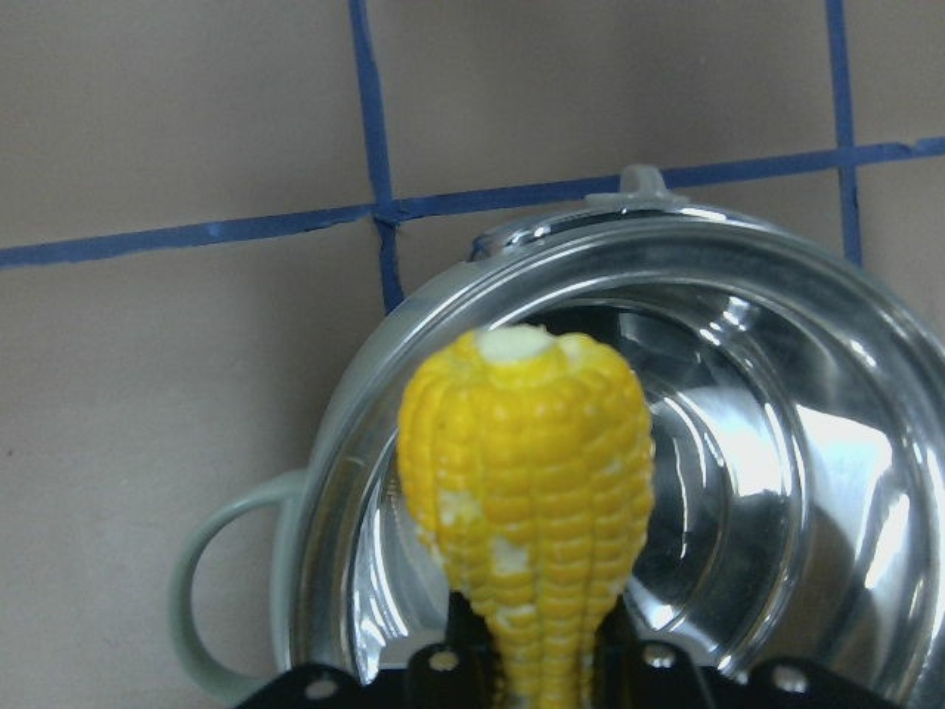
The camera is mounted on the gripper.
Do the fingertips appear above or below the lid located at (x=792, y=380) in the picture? below
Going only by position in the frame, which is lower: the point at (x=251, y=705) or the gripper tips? the point at (x=251, y=705)
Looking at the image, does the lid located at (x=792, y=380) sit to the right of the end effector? yes
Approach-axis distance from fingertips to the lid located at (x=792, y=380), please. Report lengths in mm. 114 millimeters
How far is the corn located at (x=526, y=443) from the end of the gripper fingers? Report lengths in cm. 5.7 centimeters
